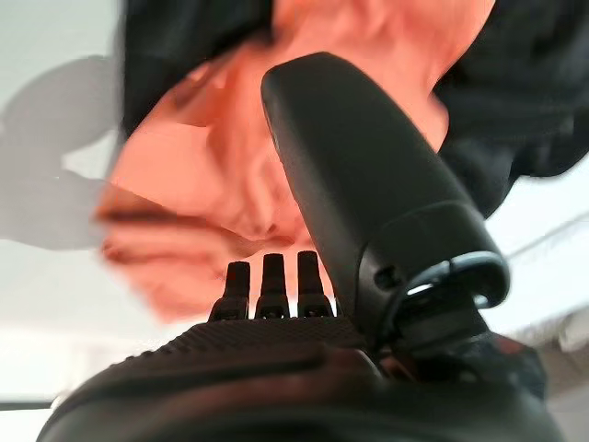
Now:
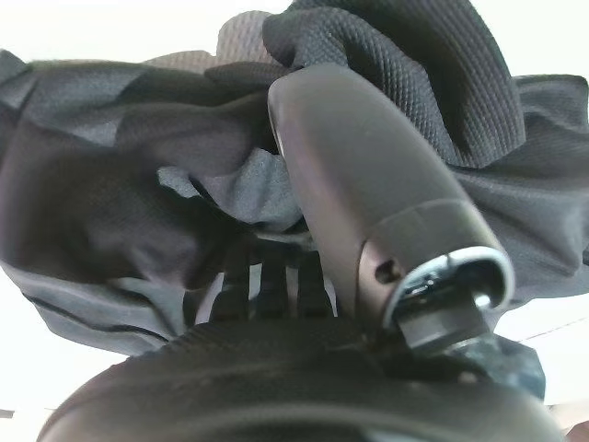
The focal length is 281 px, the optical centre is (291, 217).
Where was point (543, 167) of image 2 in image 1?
out of view
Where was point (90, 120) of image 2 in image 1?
out of view
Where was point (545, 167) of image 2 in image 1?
out of view
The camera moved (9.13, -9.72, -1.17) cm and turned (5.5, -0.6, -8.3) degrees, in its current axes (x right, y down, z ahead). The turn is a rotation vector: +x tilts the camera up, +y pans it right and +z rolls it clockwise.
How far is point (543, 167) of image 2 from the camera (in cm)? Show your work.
Same point in image 1: out of view, so can't triangulate
Depth by eye: about 14.2 cm
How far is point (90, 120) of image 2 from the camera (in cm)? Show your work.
Same point in image 1: out of view, so can't triangulate
Depth by eye: about 11.9 cm
